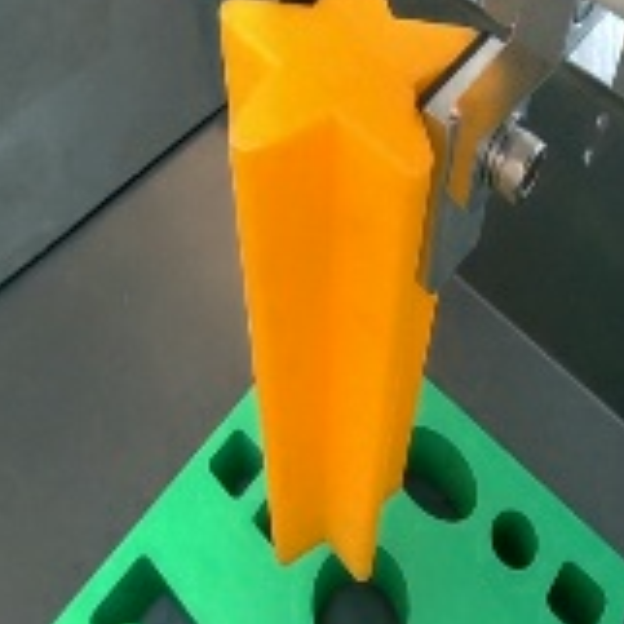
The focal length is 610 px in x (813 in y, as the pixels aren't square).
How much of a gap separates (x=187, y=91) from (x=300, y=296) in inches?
18.88

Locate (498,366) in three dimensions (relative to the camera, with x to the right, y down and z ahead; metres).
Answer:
(0.140, 0.031, 0.447)

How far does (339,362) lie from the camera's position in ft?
0.495

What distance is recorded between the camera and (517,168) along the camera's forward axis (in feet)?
0.348

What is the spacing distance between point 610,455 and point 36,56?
50.9cm

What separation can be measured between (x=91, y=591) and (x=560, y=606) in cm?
27.3

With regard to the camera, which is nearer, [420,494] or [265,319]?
[265,319]

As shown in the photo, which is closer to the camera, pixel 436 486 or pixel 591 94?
pixel 591 94

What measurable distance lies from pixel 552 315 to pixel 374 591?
19.8 cm

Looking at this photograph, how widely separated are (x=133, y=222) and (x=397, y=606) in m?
0.326

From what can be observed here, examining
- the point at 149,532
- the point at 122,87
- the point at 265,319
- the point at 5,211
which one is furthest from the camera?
the point at 122,87

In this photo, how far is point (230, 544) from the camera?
0.341 m

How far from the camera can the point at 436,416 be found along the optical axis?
1.221ft

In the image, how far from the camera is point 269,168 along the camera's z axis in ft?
0.362

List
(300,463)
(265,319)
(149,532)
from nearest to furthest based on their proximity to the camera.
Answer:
(265,319)
(300,463)
(149,532)

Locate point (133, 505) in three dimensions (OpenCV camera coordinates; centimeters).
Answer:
(-11.8, 9.7, 40.8)

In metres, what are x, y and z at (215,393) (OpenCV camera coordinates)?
(-0.070, 0.045, 0.446)

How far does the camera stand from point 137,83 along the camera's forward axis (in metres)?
0.553

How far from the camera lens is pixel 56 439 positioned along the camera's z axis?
43.3 centimetres

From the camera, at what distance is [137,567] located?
344mm

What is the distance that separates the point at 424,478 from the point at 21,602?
26.2cm

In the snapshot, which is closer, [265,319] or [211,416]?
[265,319]

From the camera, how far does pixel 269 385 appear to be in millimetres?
150
